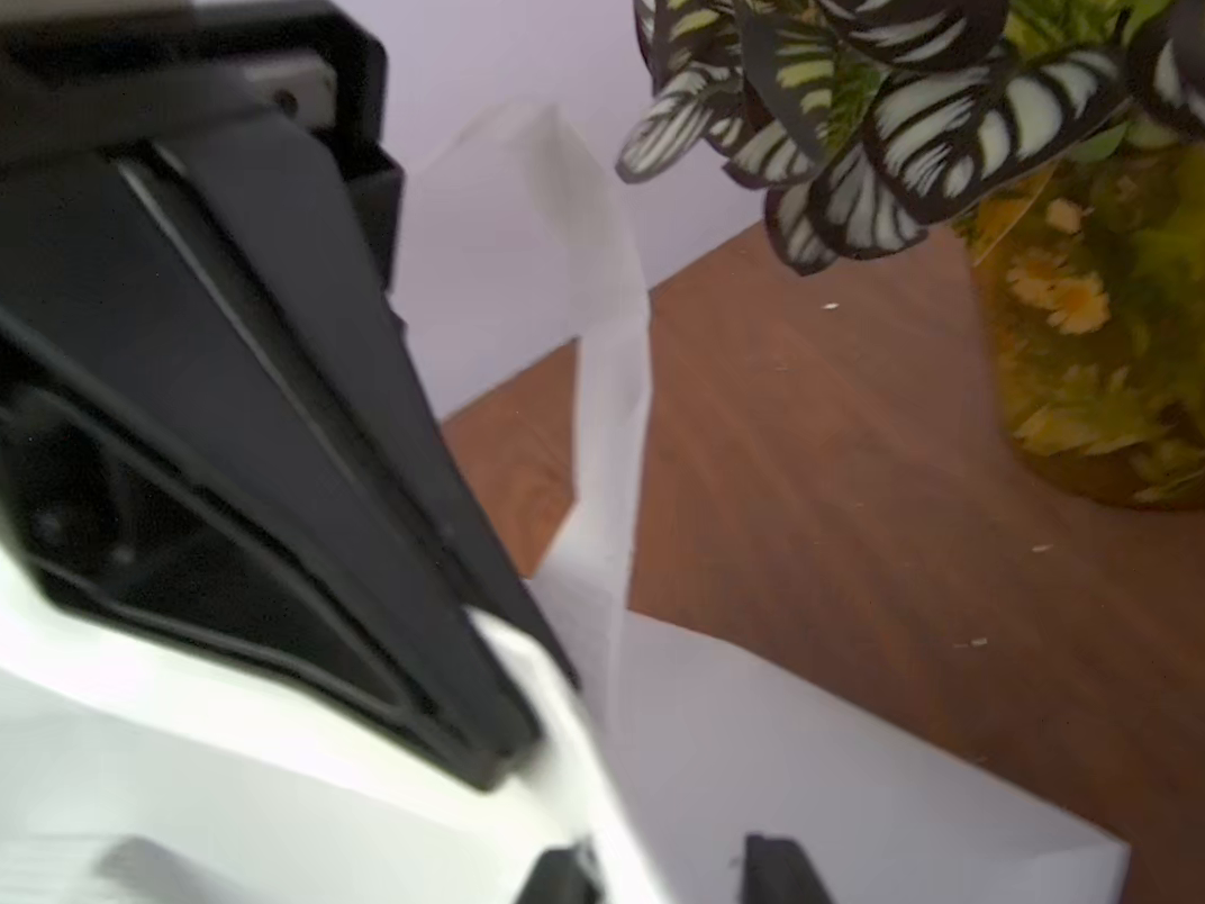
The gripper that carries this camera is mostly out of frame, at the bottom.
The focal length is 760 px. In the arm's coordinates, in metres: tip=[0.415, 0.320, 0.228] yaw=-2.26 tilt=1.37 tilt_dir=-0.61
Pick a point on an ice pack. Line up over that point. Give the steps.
Ice pack: pixel (635, 902)
Going straight down, the gripper lands at: (642, 891)
Offset right in the image ≈ 0.006 m
Offset up in the image ≈ -0.009 m
Image right, in the arm's axes = (cos(yaw), sin(yaw)) = (cos(-2.26), sin(-2.26)) = (-0.636, -0.772)
Image up, in the arm's axes = (-sin(yaw), cos(yaw)) = (0.772, -0.636)
Move = offset right * image right + offset up * image up = 0.006 * (-0.636, -0.772) + (-0.009) * (0.772, -0.636) = (-0.011, 0.001) m
Goal = tip + move = (0.415, 0.320) + (-0.011, 0.001) = (0.404, 0.321) m
Length of the move = sqrt((-0.011)^2 + 0.001^2) = 0.011 m
Lined up before moving (within 0.02 m)? 0.011 < 0.02, so yes
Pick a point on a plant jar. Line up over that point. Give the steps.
Plant jar: pixel (1161, 340)
Going straight down, the gripper lands at: (642, 891)
Offset right in the image ≈ 0.162 m
Offset up in the image ≈ 0.206 m
Image right, in the arm's axes = (cos(yaw), sin(yaw)) = (cos(-2.26), sin(-2.26)) = (-0.636, -0.772)
Image up, in the arm's axes = (-sin(yaw), cos(yaw)) = (0.772, -0.636)
Move = offset right * image right + offset up * image up = 0.162 * (-0.636, -0.772) + 0.206 * (0.772, -0.636) = (0.056, -0.256) m
Goal = tip + move = (0.415, 0.320) + (0.056, -0.256) = (0.471, 0.064) m
Length of the move = sqrt(0.056^2 + (-0.256)^2) = 0.262 m
Lined up before moving (within 0.02 m)? 0.262 >= 0.02, so no
